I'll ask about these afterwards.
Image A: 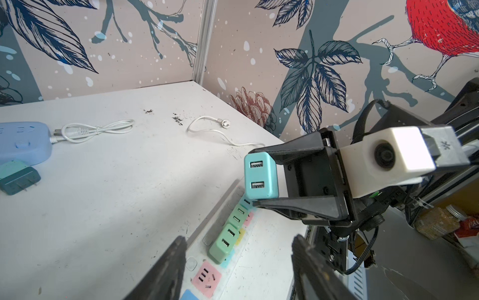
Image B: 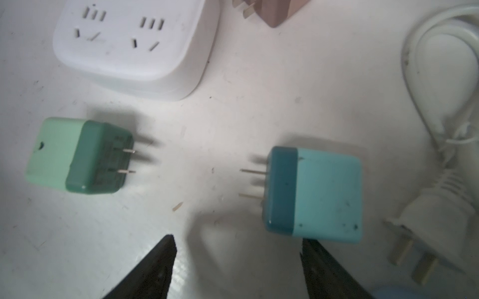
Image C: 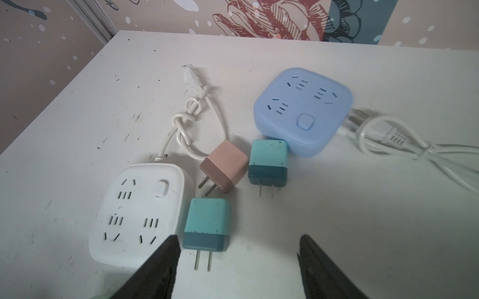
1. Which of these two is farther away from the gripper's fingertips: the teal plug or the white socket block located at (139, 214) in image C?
white socket block
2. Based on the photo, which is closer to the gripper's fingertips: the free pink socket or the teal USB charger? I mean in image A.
teal USB charger
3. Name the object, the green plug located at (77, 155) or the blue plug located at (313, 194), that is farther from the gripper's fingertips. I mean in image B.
green plug
